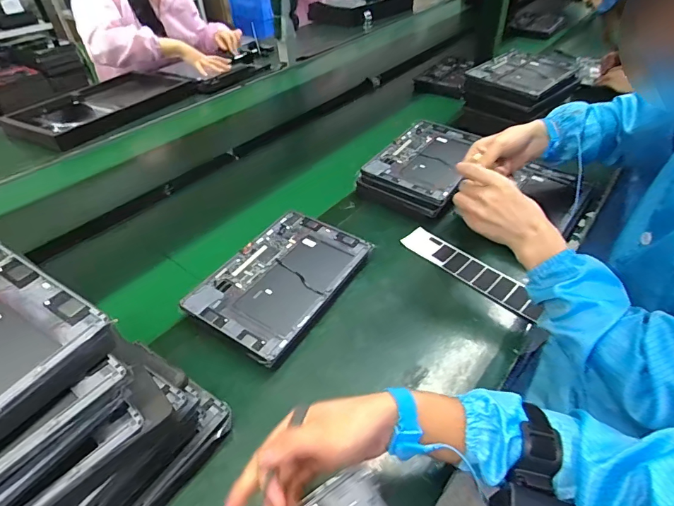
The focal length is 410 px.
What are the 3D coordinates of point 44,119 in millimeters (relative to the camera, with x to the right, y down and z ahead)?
(-783, -359, 1097)

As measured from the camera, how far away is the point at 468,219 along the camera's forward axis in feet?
1.803

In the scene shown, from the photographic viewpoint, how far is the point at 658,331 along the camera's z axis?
1.279 feet

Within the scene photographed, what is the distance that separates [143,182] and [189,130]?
284 mm

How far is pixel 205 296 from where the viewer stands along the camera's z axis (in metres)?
0.571

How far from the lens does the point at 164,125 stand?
1.259 meters

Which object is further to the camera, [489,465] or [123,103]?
[123,103]

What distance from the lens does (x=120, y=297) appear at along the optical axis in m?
0.613

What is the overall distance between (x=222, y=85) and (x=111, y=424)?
109.0 centimetres

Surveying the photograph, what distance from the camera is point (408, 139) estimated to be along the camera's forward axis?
811 millimetres

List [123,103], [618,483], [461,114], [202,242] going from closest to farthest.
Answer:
[618,483], [202,242], [461,114], [123,103]

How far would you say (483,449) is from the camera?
35.5 cm

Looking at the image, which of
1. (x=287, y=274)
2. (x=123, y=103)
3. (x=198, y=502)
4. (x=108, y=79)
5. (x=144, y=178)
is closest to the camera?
(x=198, y=502)

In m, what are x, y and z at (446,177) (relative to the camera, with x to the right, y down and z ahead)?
(0.192, -0.133, 0.719)

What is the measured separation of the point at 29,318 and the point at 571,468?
0.466m

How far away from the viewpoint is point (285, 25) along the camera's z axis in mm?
1246

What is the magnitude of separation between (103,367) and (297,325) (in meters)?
0.244

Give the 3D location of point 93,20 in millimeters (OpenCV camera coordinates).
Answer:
(-694, -661, 1166)

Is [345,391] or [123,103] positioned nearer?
[345,391]

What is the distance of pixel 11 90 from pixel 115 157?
146.6cm

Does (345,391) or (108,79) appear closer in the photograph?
(345,391)

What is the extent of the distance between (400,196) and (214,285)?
352 millimetres

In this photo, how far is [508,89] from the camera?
2.496ft
